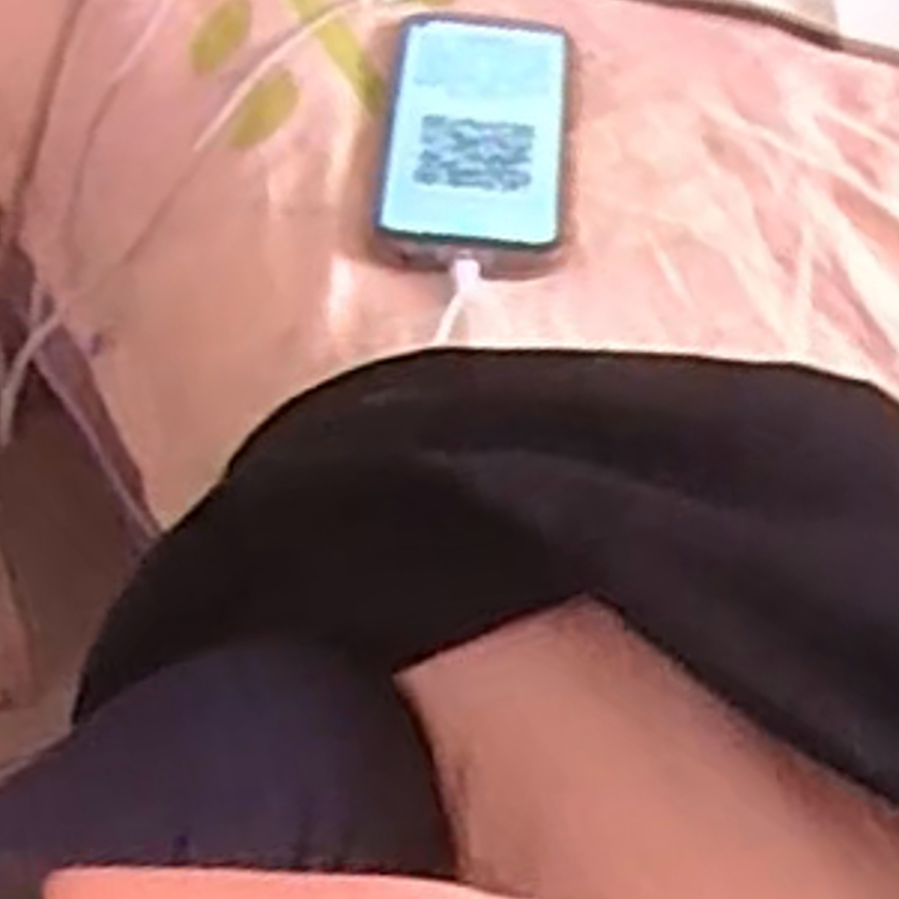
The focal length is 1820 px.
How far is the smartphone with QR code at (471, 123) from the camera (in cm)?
77.8
